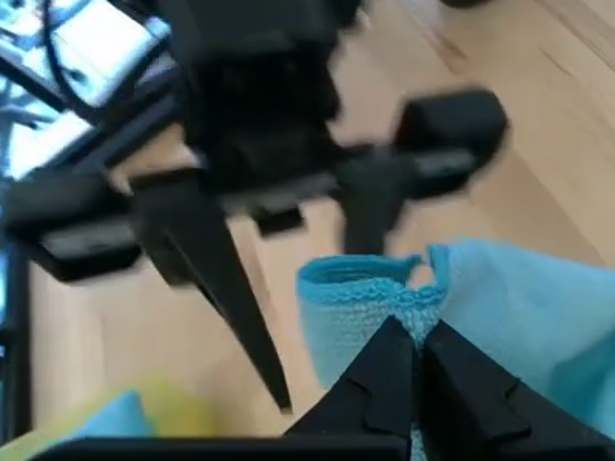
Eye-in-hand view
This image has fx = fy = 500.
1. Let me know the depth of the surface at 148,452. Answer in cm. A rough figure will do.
Estimated at 4 centimetres.
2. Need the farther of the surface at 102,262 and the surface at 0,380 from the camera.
The surface at 0,380 is further away.
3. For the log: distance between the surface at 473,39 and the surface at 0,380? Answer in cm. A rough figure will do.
Around 60 centimetres.
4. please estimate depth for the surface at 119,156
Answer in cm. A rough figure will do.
About 64 centimetres from the camera.
